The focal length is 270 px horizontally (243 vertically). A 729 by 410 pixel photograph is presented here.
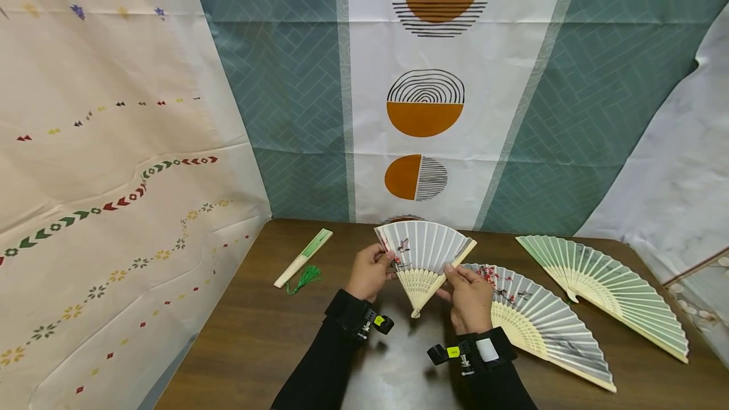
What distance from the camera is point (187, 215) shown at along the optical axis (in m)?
0.665

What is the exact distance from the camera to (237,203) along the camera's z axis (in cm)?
74.0

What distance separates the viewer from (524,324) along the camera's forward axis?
539 millimetres

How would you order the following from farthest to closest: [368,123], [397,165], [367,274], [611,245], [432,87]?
[611,245] > [397,165] > [368,123] > [432,87] > [367,274]

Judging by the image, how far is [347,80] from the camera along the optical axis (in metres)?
0.516

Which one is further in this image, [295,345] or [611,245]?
[611,245]

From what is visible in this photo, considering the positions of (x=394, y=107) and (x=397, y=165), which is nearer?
(x=394, y=107)

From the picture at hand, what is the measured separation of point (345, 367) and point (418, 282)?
0.662ft

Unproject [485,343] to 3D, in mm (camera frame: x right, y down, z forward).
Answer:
(177, 230, 405)

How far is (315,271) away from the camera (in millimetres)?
654

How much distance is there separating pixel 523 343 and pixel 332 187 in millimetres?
548

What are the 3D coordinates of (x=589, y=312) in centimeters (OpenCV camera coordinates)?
(45.9, 24.5, 55.7)

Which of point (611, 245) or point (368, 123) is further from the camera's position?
point (611, 245)

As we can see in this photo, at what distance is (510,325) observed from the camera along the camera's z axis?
0.537 meters

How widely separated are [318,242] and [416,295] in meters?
0.317

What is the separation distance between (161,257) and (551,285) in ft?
2.805

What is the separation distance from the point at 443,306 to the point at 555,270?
29.6 cm

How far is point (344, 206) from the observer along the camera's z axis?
0.745 m

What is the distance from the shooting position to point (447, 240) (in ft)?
1.776

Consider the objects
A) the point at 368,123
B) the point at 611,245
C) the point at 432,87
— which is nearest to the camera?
the point at 432,87

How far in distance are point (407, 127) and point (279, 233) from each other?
1.570ft

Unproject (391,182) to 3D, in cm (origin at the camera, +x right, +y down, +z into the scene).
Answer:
(5.8, -6.4, 67.3)

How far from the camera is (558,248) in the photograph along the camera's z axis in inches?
27.01
